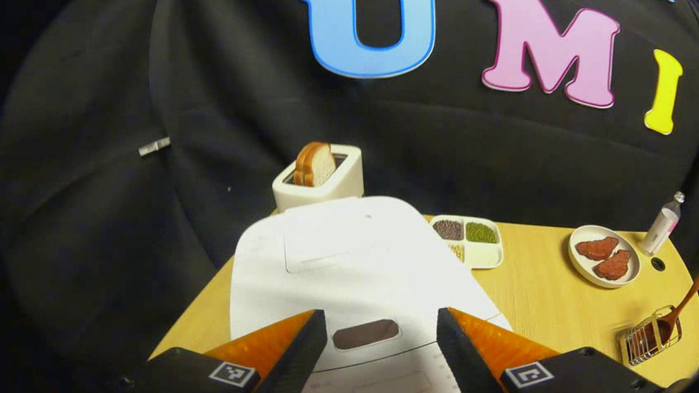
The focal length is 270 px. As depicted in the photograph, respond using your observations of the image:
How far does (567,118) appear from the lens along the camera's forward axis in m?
0.420

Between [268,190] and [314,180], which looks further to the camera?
[268,190]

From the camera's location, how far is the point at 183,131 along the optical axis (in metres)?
0.655

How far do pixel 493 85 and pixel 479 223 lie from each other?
1.171 feet

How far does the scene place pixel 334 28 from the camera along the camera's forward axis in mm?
464

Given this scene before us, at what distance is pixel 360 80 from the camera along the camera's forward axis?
524 mm

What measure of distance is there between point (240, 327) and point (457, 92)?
0.581m

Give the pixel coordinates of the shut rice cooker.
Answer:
[351,280]

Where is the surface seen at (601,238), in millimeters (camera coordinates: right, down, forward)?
(625, 123, 429)

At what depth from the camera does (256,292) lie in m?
0.236

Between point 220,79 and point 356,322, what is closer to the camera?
point 356,322

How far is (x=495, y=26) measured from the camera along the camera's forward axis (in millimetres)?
374

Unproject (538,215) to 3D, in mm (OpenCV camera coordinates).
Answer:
(506, 61, 580)

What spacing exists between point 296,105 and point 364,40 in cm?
23.5

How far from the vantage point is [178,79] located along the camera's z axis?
569mm

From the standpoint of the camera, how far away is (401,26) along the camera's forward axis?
1.420 feet

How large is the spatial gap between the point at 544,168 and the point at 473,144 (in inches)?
7.74

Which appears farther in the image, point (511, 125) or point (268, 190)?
point (268, 190)
